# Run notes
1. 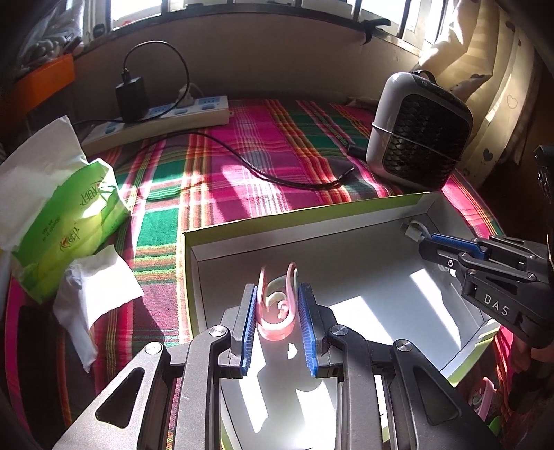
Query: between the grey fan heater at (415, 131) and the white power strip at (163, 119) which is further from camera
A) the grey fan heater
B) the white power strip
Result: B)
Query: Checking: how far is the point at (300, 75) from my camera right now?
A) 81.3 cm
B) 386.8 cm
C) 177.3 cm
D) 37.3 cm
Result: D)
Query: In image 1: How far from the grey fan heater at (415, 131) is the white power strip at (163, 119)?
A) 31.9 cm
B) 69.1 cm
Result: A)
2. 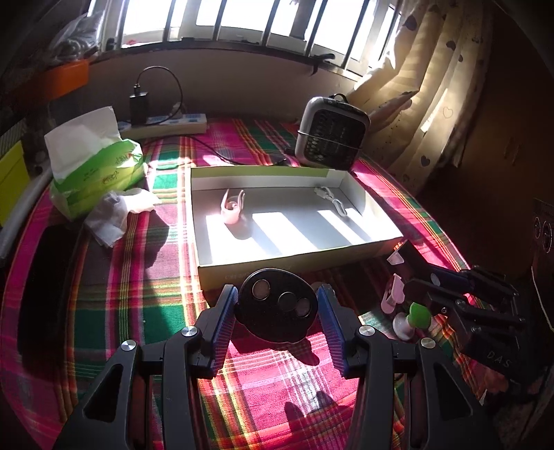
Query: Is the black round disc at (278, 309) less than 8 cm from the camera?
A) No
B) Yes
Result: A)
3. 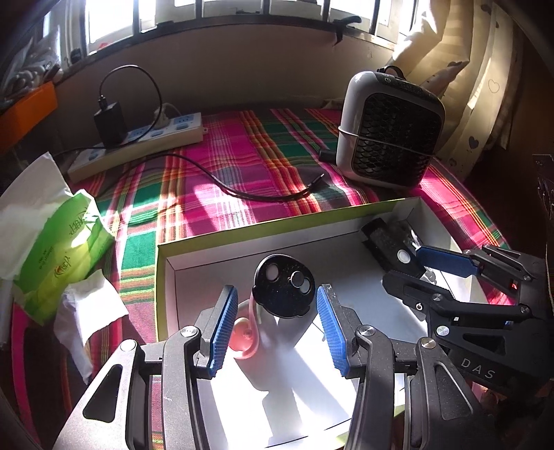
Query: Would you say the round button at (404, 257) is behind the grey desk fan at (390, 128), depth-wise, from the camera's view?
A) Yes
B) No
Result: B)
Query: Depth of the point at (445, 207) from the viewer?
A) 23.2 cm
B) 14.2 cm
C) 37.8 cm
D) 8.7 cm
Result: A)
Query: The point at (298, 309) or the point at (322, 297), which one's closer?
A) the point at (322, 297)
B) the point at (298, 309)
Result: A)
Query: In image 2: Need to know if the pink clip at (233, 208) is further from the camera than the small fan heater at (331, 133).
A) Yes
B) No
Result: B)
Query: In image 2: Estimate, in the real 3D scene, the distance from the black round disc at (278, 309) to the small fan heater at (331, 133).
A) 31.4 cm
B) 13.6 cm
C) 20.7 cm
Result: A)
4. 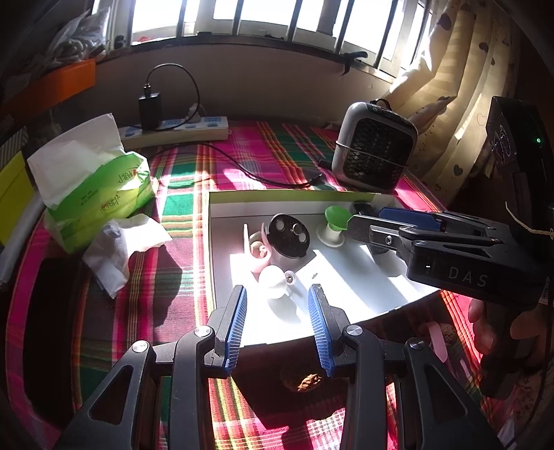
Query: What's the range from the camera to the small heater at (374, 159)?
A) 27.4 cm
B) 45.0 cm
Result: A)
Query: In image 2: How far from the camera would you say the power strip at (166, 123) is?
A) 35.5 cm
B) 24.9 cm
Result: A)
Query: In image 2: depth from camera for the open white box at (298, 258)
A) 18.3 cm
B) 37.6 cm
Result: A)
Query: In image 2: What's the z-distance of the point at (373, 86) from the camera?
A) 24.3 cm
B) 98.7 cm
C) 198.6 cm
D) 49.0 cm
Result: D)
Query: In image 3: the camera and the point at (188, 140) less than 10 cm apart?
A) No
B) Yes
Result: A)
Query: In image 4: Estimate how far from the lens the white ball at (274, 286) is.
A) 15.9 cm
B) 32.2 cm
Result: A)
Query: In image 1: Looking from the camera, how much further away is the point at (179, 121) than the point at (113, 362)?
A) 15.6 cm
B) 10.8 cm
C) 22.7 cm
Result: A)
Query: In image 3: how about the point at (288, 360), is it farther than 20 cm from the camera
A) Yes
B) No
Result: B)
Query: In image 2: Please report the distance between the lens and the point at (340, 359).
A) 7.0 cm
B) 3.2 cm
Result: A)
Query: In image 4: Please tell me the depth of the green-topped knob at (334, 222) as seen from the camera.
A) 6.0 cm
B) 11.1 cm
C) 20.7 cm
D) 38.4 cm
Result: C)
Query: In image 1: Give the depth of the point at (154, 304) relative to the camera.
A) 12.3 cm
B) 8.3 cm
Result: A)
